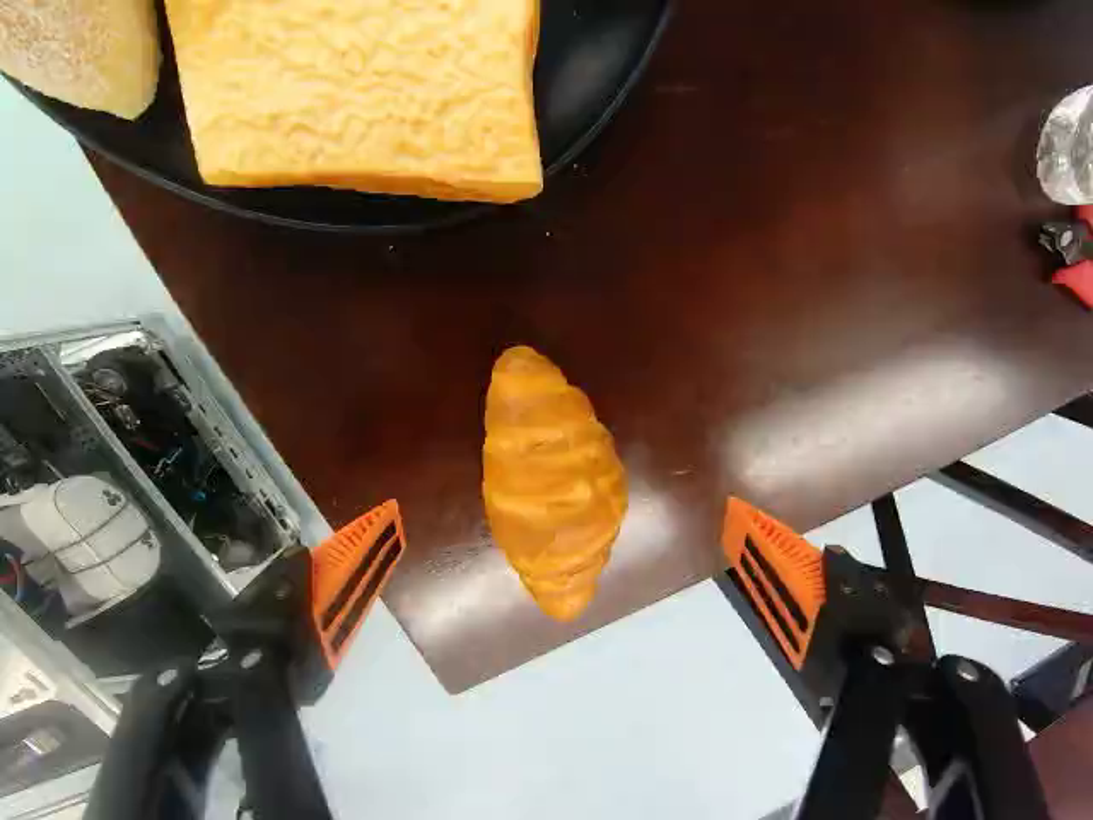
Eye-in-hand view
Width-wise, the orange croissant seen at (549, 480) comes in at 65mm.
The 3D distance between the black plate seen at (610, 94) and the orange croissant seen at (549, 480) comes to 149mm.
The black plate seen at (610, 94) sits 152mm from the camera.
